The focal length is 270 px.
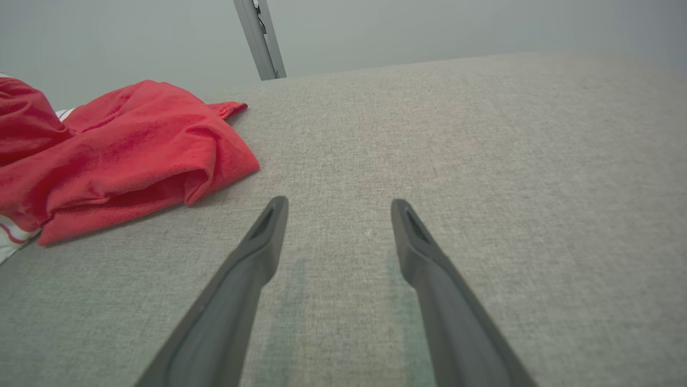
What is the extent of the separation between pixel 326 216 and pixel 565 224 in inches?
4.90

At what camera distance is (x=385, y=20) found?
52.5cm

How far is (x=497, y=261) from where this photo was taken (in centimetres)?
12.1

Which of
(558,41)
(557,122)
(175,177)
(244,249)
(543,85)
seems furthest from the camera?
(558,41)

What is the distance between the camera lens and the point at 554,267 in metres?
0.116

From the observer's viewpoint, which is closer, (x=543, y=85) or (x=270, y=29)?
(x=543, y=85)

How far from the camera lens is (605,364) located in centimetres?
9.0

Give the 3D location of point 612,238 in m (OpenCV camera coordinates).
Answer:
(0.132, 0.024, 0.121)

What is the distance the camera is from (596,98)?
0.678 ft

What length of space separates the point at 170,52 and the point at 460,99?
2.139 ft

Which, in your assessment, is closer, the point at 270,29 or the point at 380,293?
the point at 380,293

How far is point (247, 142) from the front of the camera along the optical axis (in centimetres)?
21.7

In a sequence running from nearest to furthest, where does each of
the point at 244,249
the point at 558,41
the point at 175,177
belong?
the point at 244,249 → the point at 175,177 → the point at 558,41

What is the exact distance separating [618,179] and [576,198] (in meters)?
0.035

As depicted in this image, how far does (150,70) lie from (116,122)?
59.3 centimetres

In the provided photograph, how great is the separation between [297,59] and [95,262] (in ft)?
1.836

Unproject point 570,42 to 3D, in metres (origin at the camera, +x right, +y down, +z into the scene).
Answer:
(0.474, -0.303, 0.517)

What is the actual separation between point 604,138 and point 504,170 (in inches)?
3.22

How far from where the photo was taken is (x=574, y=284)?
0.361 feet

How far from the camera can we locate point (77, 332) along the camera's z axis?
12.2 cm

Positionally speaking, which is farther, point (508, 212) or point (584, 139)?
point (584, 139)

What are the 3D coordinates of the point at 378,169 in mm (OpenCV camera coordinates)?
(24, -14, 173)

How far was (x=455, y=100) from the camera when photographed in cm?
22.5
